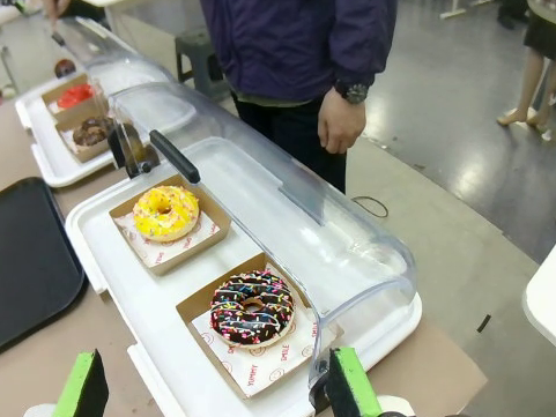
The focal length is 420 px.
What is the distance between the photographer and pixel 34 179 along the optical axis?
69.7 cm

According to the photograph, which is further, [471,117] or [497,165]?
[471,117]

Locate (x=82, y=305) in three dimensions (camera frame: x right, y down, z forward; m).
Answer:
(-0.258, 0.128, 0.502)

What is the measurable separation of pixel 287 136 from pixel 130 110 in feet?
1.449

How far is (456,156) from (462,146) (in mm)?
108

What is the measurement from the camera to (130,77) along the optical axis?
59.5 centimetres

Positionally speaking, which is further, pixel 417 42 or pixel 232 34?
pixel 417 42

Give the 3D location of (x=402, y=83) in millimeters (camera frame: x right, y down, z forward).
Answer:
(788, -780, 2473)

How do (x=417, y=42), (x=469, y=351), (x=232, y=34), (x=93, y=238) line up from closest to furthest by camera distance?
(x=93, y=238) → (x=232, y=34) → (x=469, y=351) → (x=417, y=42)

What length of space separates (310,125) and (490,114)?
6.078 feet

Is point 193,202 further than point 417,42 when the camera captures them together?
No

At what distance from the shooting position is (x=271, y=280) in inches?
18.52

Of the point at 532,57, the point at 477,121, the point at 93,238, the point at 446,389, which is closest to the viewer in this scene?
the point at 446,389

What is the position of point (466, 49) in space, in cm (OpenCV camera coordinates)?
(146.0, -122.5, 284.5)

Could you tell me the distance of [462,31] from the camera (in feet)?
10.179

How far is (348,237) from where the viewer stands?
0.357 m

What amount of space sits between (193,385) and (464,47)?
3.229 meters

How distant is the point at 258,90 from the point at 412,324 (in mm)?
526

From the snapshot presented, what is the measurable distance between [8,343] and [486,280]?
1.521m

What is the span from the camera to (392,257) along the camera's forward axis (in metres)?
0.354

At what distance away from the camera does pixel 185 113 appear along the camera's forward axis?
496mm

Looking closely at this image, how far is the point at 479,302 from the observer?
1385 millimetres

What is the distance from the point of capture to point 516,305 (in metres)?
1.353
